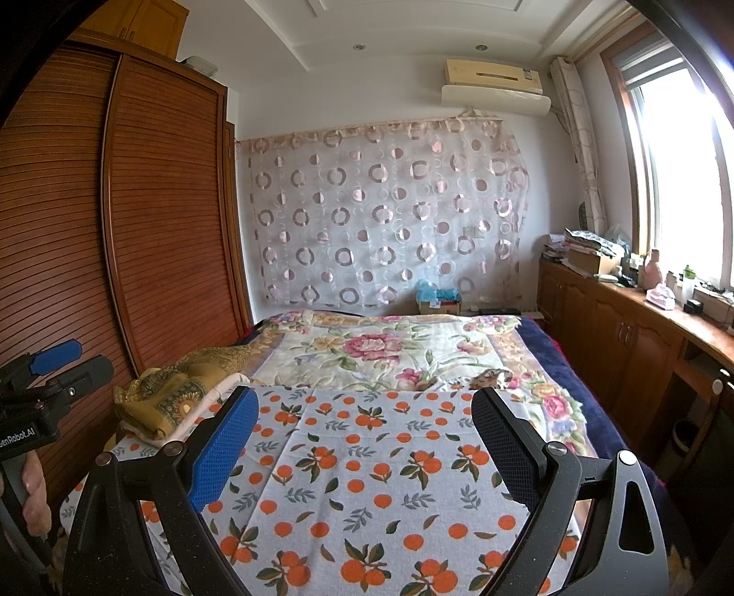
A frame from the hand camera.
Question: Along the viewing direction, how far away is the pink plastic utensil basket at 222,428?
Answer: I can't tell, because I don't see any pink plastic utensil basket.

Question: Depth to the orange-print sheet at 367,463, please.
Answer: around 0.34 m

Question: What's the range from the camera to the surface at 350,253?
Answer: around 2.09 m

